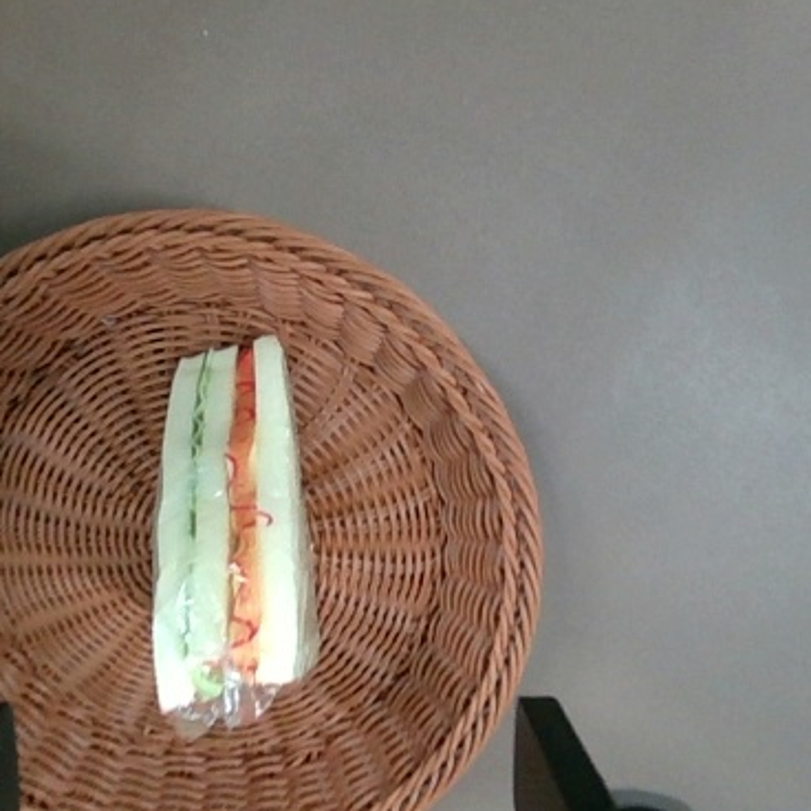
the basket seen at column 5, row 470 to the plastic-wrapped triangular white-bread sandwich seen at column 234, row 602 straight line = 6.5 inches
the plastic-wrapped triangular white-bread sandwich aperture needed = 2.2 inches
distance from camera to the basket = 15.6 inches
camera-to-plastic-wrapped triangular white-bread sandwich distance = 11.5 inches
